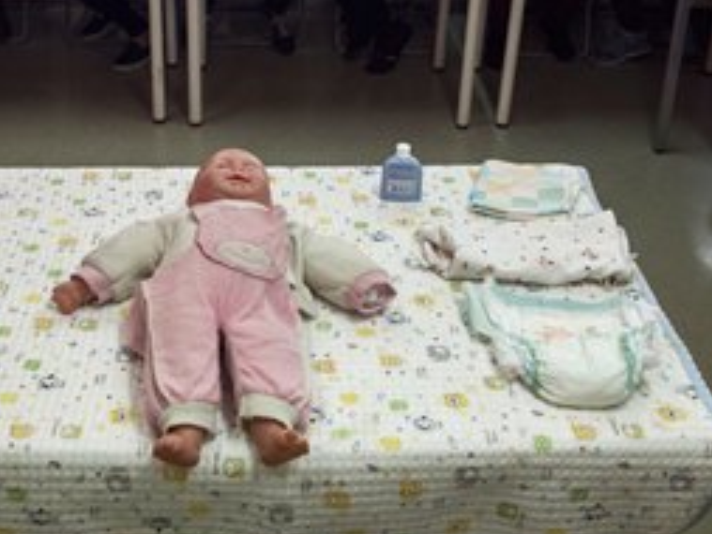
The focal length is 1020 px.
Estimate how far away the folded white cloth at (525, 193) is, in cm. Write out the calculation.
Edges: (469, 188), (580, 197)
Actual size ≈ 22.8 cm
Size in the image = √((580 − 469)² + (197 − 188)²) = 111 px
Depth = focal length × actual size / size in the image = 1020 × 22.8 / 111 = 209.5 cm
